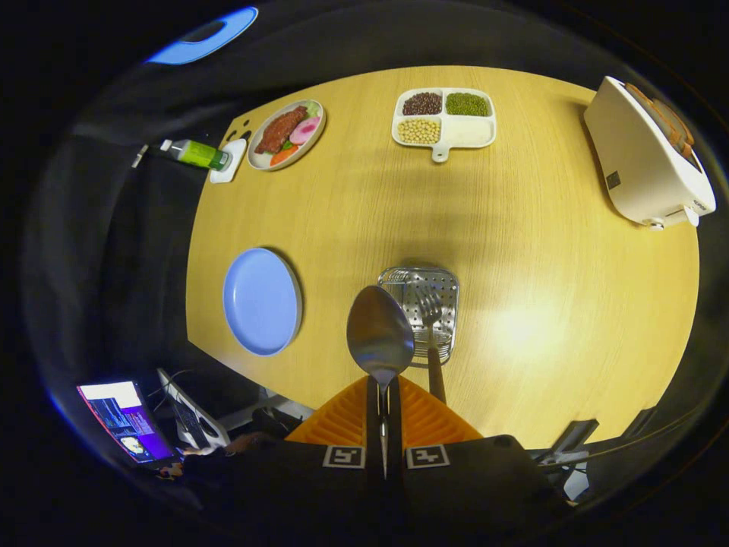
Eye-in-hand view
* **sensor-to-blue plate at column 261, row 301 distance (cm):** 43.1
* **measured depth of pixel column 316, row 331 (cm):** 37.9
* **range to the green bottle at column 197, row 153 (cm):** 42.6
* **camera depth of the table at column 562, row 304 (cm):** 22.5
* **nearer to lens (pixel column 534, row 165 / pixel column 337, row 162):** pixel column 534, row 165
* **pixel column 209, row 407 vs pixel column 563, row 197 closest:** pixel column 563, row 197
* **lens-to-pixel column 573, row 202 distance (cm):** 21.9
